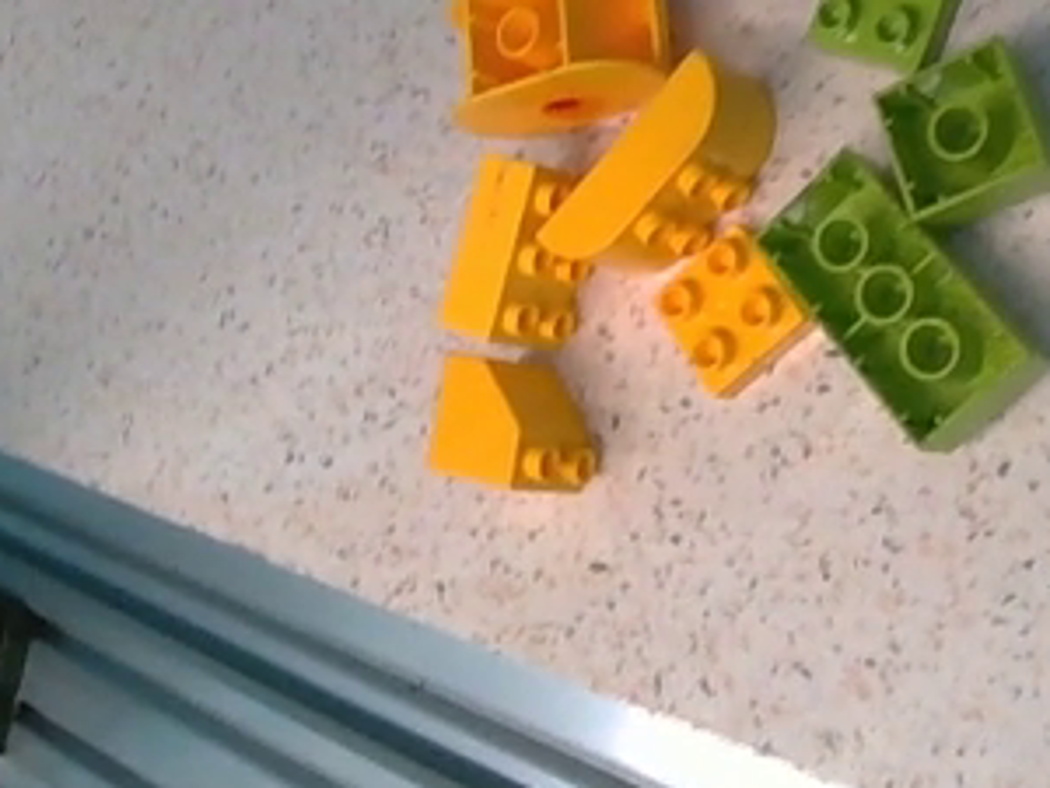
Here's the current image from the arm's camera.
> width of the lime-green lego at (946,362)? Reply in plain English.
Around 1.2in across.
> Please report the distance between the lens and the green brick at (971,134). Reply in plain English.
About 12.0in from the camera.
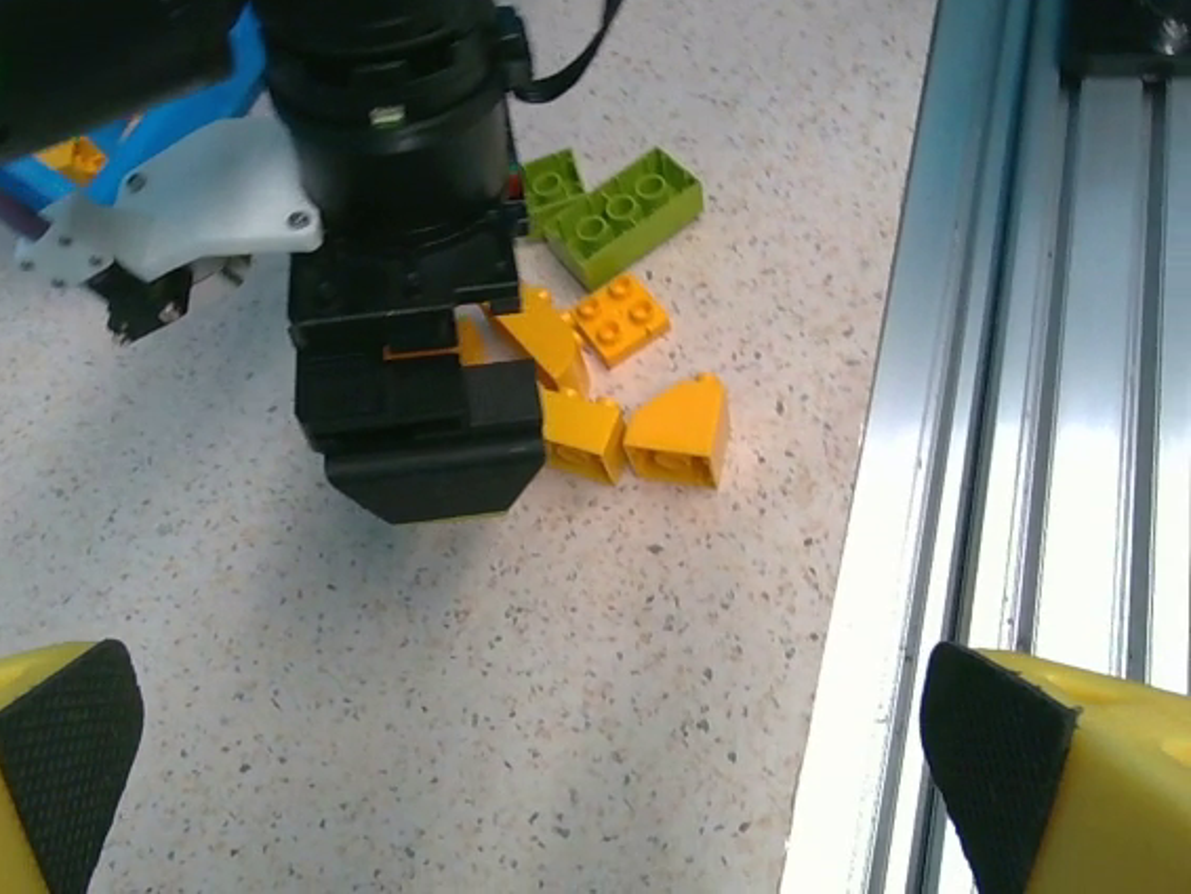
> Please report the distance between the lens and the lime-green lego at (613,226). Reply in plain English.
About 14.1in from the camera.
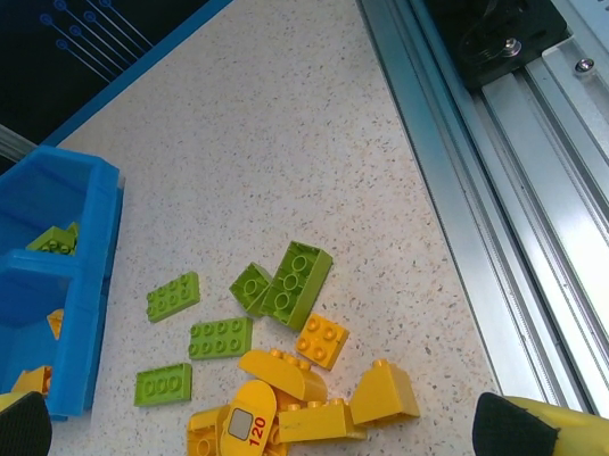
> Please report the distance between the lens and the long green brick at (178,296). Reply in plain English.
About 17.2in from the camera.
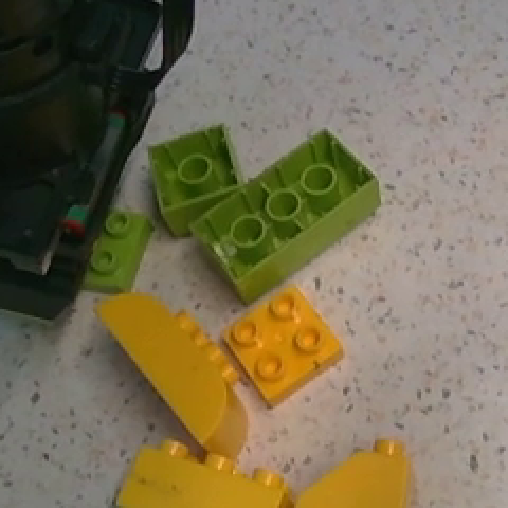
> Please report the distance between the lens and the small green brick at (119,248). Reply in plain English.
About 12.4in from the camera.
